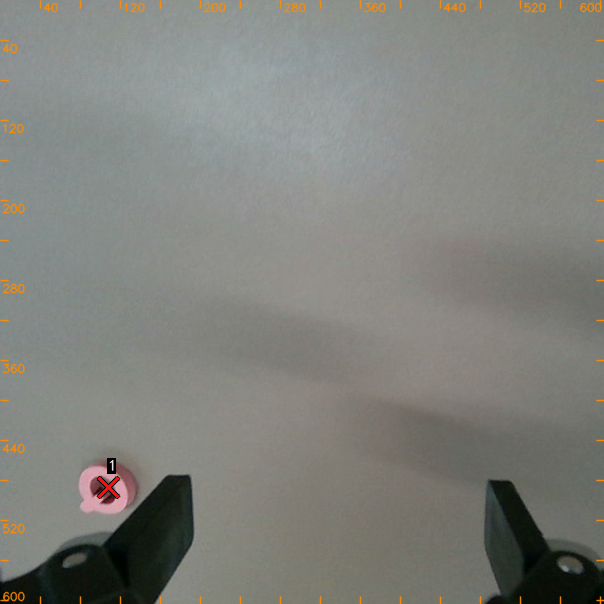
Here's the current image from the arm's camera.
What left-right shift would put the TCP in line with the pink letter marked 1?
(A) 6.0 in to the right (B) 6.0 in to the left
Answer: B
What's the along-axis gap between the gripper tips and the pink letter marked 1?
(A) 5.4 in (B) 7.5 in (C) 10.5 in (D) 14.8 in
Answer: A
